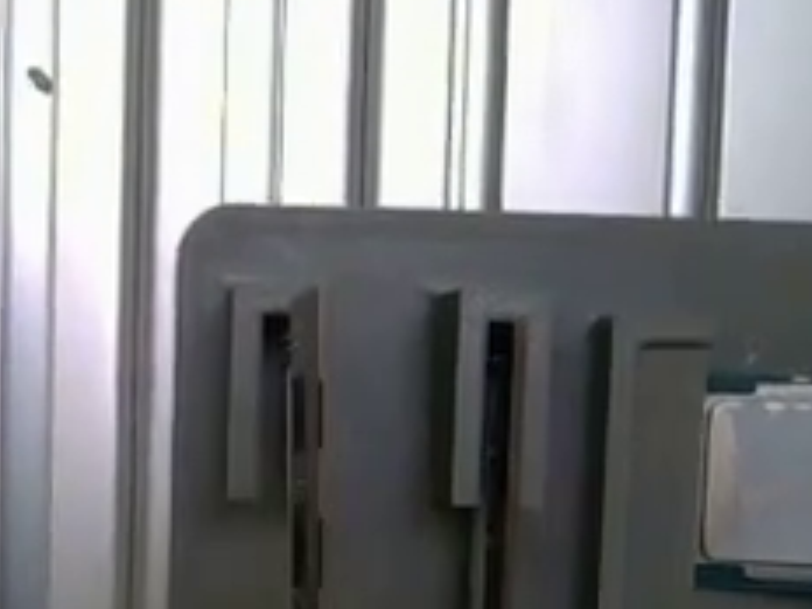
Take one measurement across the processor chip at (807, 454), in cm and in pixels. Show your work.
Real span ~ 3.6 cm
Endpoints: (800, 590), (811, 380)
Span in the image = sqrt((811 - 800)**2 + (590 - 380)**2) = 210 px
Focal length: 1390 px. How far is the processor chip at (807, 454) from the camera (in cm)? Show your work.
Distance from the camera = focal length * real span / span in the image = 1390 * 3.6 / 210 = 23.8 cm
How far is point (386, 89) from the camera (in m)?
0.24
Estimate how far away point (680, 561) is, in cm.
23.7
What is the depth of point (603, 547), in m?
0.24
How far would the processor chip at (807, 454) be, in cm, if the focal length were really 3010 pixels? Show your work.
Distance from the camera = focal length * real span / span in the image = 3010 * 3.6 / 210 = 51.6 cm
